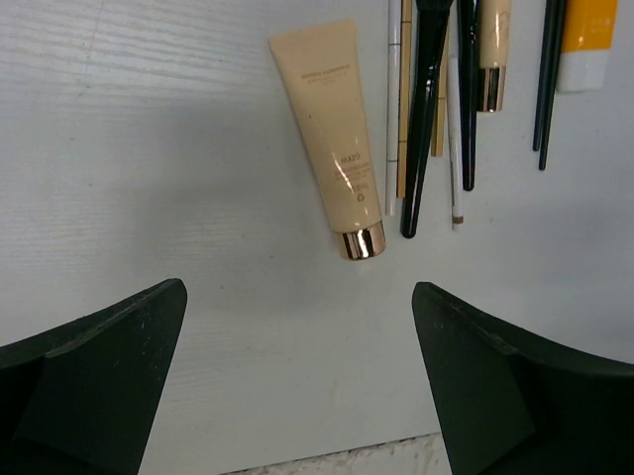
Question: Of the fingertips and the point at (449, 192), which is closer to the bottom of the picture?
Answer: the fingertips

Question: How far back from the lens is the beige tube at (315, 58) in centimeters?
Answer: 22.7 cm

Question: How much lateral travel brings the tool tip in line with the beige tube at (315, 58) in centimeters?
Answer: 0.6 cm right

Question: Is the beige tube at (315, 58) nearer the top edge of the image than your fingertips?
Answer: yes

